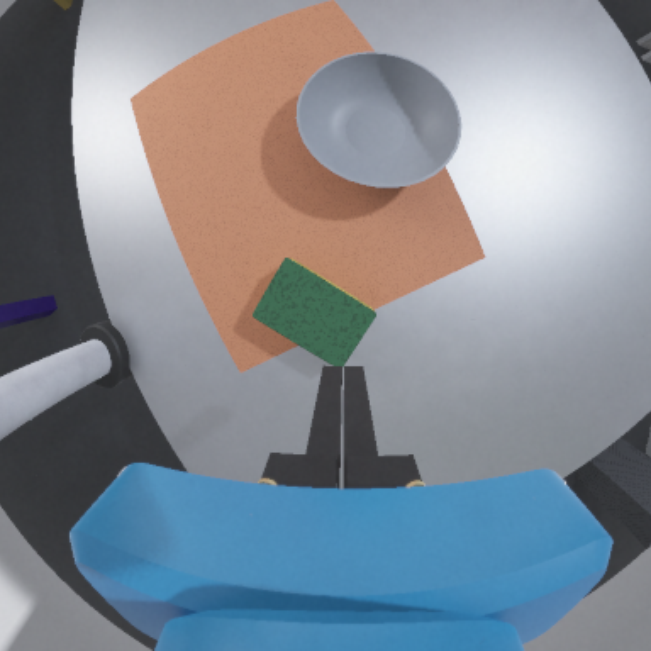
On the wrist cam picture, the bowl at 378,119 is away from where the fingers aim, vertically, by 23 cm up.
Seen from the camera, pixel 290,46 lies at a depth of 26 cm.
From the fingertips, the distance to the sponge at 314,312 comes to 12 cm.
